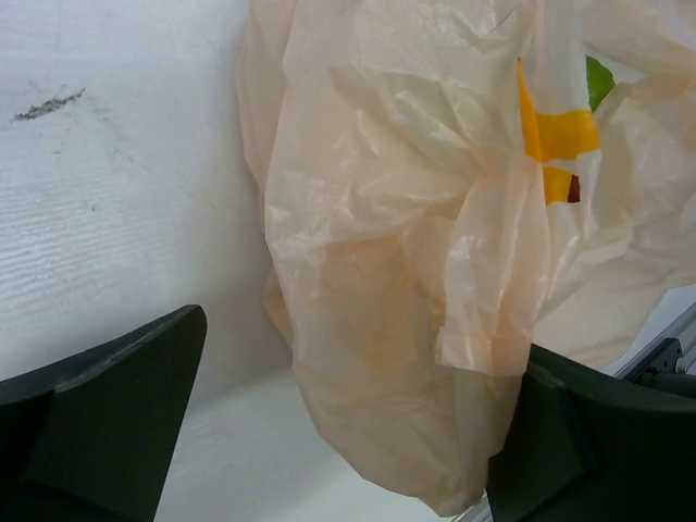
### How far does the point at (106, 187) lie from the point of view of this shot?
18.9 cm

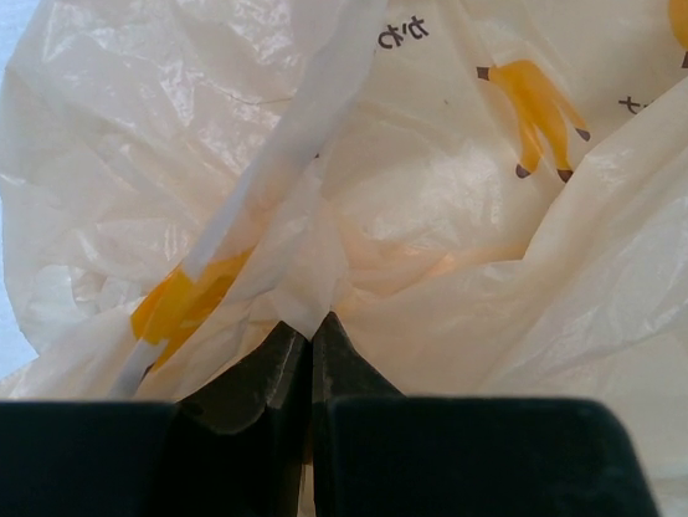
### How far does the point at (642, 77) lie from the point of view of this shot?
22.4 cm

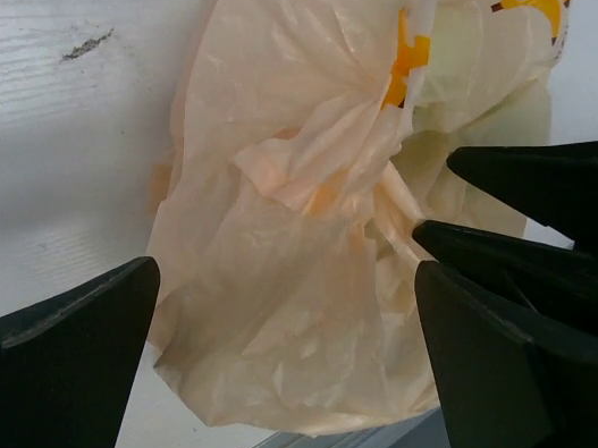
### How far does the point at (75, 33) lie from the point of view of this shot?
22.0 cm

